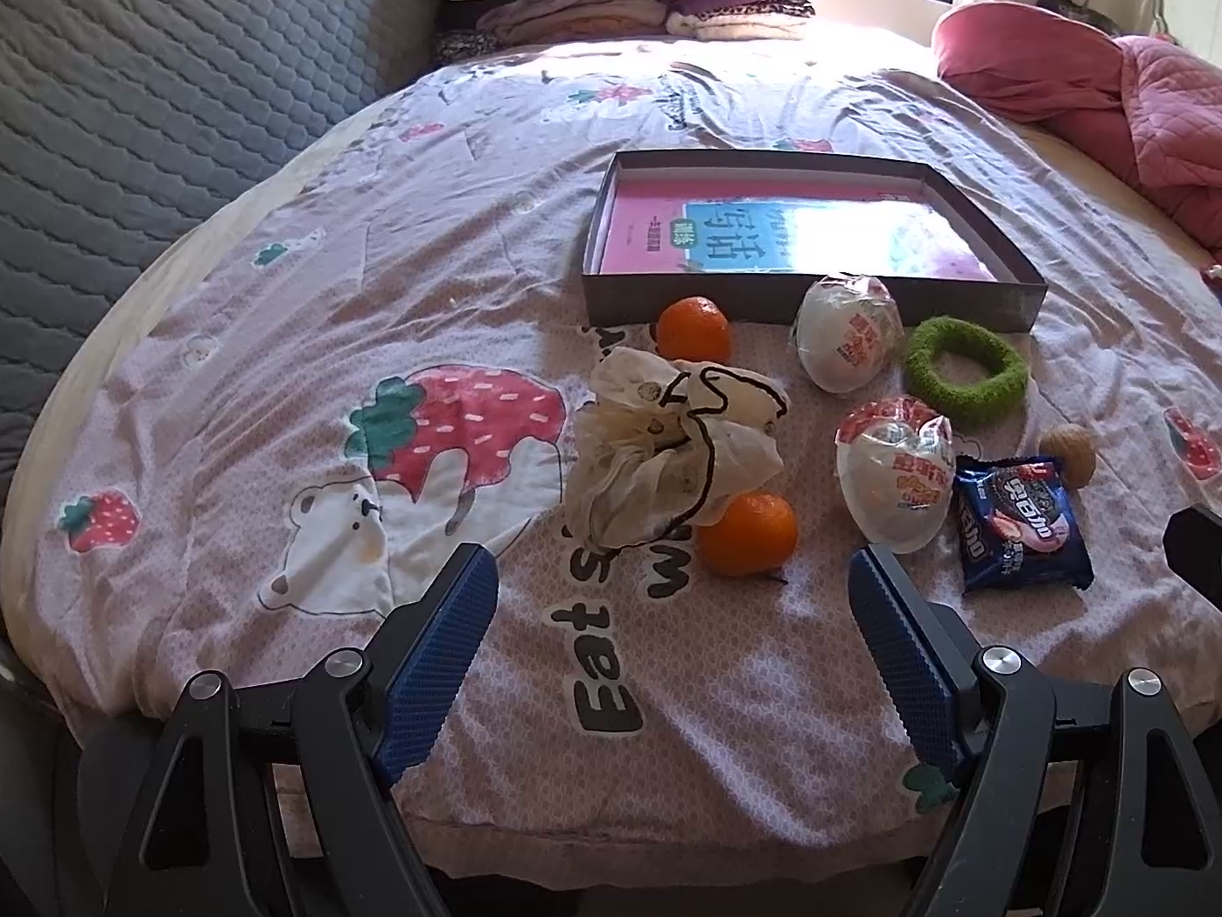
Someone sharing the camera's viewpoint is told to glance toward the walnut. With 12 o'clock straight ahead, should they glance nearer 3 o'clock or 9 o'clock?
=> 3 o'clock
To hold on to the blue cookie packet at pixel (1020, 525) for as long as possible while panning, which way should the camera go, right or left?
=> Right
